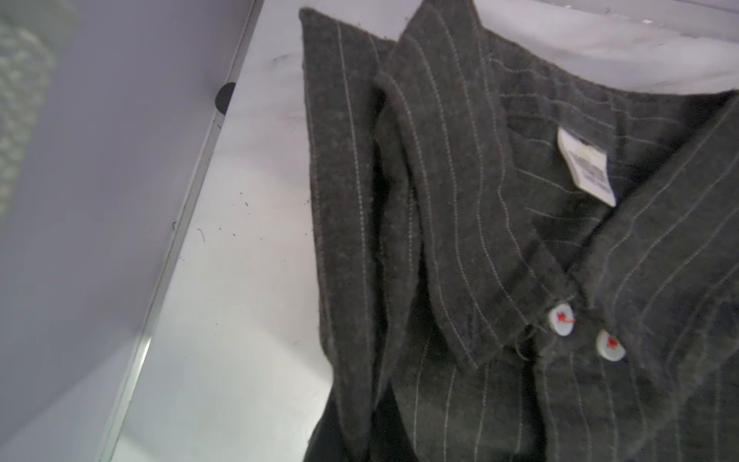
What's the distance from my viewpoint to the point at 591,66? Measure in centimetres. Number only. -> 14.5
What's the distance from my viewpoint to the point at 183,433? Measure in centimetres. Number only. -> 19.0
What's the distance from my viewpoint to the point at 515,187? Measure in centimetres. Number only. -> 10.2
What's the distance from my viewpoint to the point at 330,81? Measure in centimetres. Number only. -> 7.6
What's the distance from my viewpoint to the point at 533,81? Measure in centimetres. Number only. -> 12.1
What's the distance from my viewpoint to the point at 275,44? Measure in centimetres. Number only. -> 18.9
